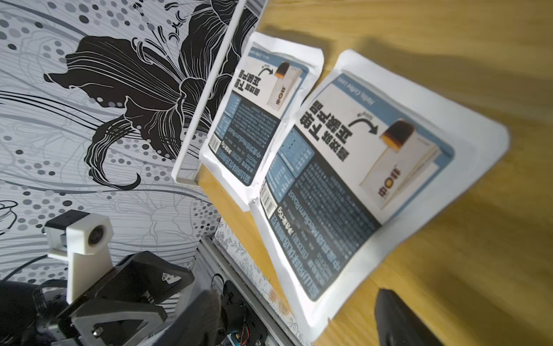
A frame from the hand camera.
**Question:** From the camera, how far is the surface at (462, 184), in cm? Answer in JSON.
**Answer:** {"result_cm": 8.1}

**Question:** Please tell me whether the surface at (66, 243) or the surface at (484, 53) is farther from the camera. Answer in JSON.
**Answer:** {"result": "surface at (66, 243)"}

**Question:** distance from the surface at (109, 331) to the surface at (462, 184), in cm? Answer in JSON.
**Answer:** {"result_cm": 33.5}

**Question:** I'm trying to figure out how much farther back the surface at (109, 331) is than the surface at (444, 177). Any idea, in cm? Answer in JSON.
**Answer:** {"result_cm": 17.7}

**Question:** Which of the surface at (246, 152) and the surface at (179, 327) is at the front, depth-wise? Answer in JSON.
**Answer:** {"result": "surface at (179, 327)"}

